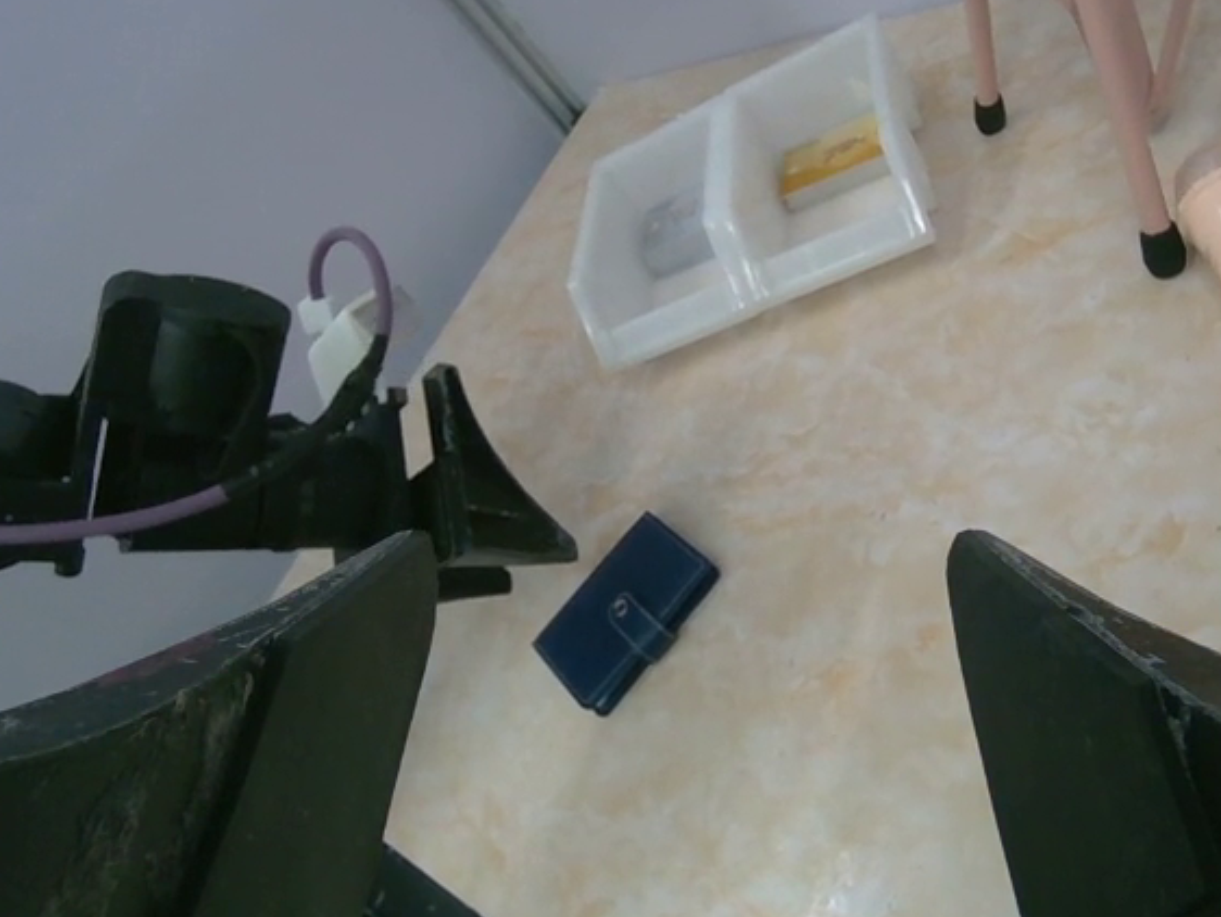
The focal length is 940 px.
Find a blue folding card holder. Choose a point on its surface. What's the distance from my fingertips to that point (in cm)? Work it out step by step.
Where the fingertips would meet: at (690, 549), depth ≈ 14.9 cm
Blue folding card holder: at (609, 635), depth ≈ 52.2 cm
Ahead = object depth - fingertip depth = 52.2 - 14.9 = 37.3 cm
Right of the fingertips ≈ -5.5 cm
Down from the fingertips ≈ 9.9 cm
Total distance = √(ahead² + right² + down²) = √(37.3² + (-5.5)² + 9.9²) = 39.0 cm
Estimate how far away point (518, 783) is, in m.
0.53
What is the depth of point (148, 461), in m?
0.37
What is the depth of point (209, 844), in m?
0.08
